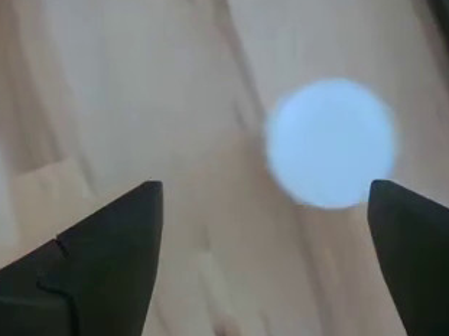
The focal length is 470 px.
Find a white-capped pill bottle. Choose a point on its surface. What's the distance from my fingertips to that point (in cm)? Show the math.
Where the fingertips would meet: at (269, 198), depth ≈ 10.9 cm
White-capped pill bottle: at (331, 142), depth ≈ 16.1 cm
Forward = object depth − fingertip depth = 16.1 − 10.9 = 5.2 cm
Right of the fingertips ≈ 2.6 cm
Down from the fingertips ≈ -1.0 cm
Straight-line distance = √(forward² + right² + down²) = √(5.2² + 2.6² + (-1.0)²) = 5.9 cm
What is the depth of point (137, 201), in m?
0.092
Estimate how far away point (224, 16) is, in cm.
23.7
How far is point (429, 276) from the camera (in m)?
0.080
